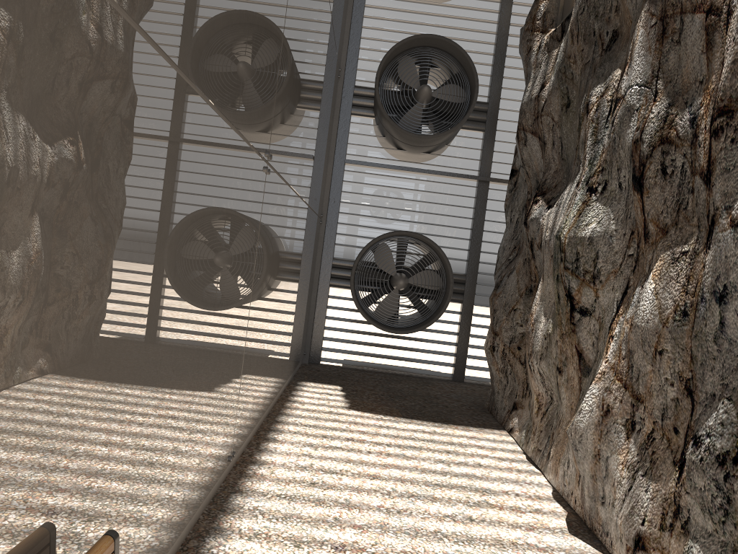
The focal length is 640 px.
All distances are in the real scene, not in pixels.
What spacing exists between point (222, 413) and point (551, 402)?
3.72m

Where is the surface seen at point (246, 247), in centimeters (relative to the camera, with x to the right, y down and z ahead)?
(-88, -21, 460)

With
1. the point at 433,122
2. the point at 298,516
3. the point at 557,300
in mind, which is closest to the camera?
the point at 298,516

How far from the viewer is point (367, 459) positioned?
6.08m

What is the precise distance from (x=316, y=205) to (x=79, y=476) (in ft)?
25.4

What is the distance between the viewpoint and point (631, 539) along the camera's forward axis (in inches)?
162

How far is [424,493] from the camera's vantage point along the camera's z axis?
5.34m

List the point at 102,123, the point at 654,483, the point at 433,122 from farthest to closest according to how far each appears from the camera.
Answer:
the point at 433,122 → the point at 654,483 → the point at 102,123

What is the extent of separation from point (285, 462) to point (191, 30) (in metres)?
3.99

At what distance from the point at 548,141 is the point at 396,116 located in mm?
3838

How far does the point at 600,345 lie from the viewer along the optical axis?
17.4 ft

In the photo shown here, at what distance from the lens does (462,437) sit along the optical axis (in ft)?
24.2

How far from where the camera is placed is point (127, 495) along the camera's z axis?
2.68 meters

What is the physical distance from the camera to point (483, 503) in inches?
208

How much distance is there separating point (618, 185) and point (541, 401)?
104 inches

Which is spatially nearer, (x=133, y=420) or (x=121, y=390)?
(x=121, y=390)

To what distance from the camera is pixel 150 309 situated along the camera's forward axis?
2.68 meters

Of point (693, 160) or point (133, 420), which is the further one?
point (693, 160)

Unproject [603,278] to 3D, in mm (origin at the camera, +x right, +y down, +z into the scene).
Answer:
(1945, 15, 5299)

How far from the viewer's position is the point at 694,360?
12.6 ft

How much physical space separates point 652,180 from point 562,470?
8.79 feet

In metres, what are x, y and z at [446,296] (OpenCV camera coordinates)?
(1.22, 0.31, 10.05)

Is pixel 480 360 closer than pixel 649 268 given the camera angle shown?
No
